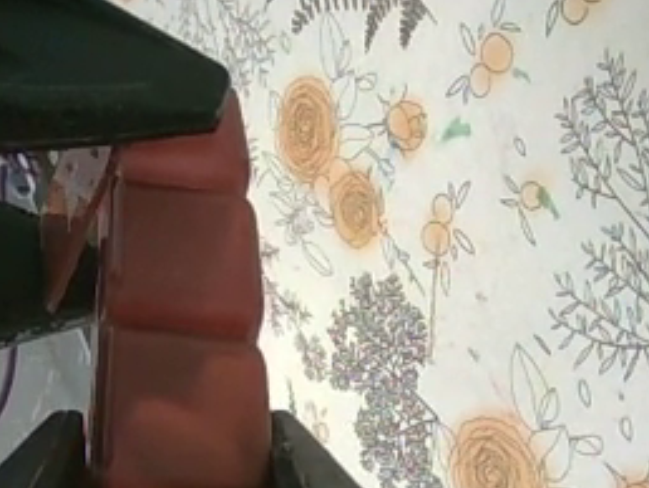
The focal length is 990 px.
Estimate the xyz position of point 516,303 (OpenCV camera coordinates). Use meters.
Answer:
(0.056, 0.018, 0.301)

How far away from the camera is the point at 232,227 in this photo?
5.80 inches

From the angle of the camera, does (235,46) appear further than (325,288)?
Yes

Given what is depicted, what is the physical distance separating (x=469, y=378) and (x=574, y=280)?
0.054m

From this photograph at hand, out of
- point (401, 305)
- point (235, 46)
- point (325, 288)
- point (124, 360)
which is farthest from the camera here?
point (235, 46)

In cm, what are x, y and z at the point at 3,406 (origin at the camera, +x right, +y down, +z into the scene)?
(-24.4, 12.4, 72.2)

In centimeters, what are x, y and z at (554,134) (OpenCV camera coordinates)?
(6.2, -3.0, 28.6)

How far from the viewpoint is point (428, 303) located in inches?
13.05

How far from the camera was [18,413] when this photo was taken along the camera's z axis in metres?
0.705

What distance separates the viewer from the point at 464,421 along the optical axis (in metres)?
0.322

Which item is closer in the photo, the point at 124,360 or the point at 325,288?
the point at 124,360

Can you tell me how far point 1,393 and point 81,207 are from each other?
0.596 meters

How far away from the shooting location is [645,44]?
0.262 metres

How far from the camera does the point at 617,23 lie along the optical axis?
10.52 inches

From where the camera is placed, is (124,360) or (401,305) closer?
(124,360)

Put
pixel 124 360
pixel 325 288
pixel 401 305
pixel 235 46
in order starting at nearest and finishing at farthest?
pixel 124 360 → pixel 401 305 → pixel 325 288 → pixel 235 46

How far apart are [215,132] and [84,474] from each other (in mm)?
63

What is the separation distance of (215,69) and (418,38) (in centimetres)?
17.7

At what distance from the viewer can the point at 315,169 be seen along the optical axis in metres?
0.378

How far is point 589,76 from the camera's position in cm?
27.5

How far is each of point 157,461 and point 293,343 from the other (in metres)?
0.284

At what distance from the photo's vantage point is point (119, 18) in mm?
157

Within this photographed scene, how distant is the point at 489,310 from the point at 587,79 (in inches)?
2.95
